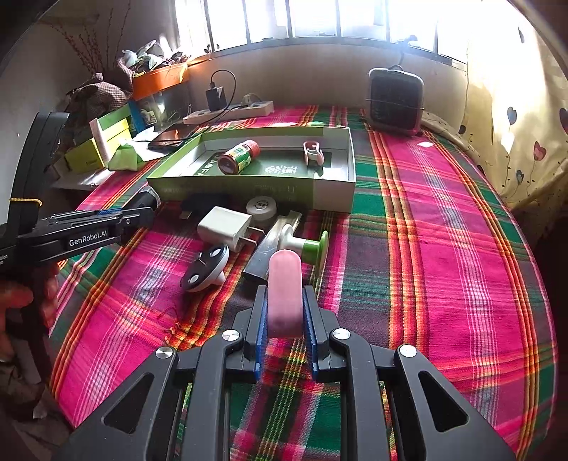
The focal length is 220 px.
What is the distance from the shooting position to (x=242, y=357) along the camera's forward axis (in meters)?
0.070

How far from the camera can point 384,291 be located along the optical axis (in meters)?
0.142

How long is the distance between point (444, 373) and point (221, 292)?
0.557 feet

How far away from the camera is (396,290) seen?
0.462ft

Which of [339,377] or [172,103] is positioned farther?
[172,103]

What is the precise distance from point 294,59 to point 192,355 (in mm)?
695

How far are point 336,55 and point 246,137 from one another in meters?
0.417

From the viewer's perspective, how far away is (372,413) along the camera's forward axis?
40 millimetres

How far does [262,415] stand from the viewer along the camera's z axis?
0.093 metres

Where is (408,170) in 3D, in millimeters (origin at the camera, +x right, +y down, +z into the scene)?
(175, -94, 256)

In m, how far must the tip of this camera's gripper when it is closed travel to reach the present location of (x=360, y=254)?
0.076

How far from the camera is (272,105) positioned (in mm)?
503

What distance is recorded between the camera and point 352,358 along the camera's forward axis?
6.3 centimetres

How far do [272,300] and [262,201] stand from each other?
111 mm

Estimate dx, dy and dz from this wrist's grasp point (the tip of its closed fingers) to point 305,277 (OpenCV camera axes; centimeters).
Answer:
(1.6, -0.8, 3.0)

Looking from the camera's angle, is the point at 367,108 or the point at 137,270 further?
the point at 367,108

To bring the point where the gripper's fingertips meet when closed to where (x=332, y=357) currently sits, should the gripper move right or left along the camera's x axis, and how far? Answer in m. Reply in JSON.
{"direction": "right", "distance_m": 0.017}

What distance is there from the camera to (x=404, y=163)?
0.881 feet

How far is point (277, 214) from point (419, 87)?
1.207 ft

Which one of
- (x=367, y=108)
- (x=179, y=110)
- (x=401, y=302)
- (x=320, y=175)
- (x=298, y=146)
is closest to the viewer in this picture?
(x=401, y=302)

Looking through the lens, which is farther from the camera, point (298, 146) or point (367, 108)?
point (367, 108)

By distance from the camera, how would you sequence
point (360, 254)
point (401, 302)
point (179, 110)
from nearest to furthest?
point (401, 302) → point (360, 254) → point (179, 110)

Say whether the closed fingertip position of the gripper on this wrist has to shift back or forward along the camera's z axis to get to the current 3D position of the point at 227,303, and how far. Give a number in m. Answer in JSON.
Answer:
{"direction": "forward", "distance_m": 0.019}

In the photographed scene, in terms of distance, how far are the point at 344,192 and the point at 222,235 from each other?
11.2cm

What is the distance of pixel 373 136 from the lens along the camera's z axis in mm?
342

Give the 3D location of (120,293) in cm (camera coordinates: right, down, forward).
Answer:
(-15.0, 5.2, 15.7)

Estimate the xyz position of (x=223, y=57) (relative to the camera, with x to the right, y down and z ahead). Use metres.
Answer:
(-0.195, -0.593, 0.516)
